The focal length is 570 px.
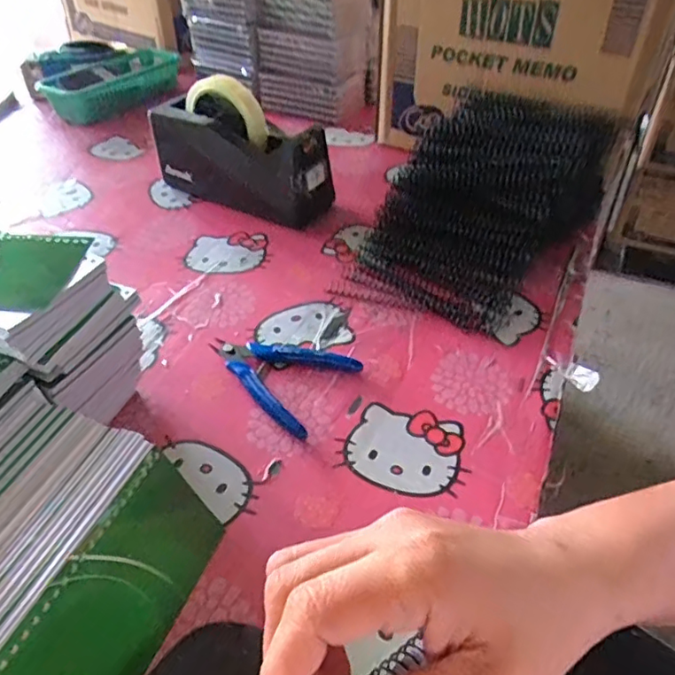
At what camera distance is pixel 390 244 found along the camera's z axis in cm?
57.1

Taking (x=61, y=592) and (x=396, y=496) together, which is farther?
(x=396, y=496)

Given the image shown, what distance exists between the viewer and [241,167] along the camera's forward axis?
607 millimetres

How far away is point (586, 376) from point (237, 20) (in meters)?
0.680

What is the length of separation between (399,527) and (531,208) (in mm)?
424

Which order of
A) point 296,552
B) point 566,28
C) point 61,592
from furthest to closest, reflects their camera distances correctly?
point 566,28
point 61,592
point 296,552

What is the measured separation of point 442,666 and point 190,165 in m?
0.585

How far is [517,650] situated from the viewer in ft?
0.567

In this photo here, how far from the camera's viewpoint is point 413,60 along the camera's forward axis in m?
0.687

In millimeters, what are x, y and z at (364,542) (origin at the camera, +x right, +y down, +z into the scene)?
(9, 67, 188)

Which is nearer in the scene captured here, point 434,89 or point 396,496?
point 396,496

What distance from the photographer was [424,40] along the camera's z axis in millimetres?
663

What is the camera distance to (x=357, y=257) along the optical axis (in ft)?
1.886

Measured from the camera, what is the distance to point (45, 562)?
0.271 m

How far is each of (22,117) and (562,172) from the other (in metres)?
0.769

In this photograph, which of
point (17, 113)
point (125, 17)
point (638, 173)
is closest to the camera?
point (17, 113)

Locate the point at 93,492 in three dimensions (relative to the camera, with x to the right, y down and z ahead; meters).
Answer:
(-0.128, 0.081, 0.300)

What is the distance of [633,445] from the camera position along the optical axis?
1.418 metres

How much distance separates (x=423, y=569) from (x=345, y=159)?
25.36 inches

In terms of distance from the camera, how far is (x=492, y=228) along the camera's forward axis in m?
0.548

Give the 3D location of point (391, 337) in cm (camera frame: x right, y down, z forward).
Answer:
(4.7, 0.0, 49.4)

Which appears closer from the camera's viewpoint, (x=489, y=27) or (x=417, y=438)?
(x=417, y=438)

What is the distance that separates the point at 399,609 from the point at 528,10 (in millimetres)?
609
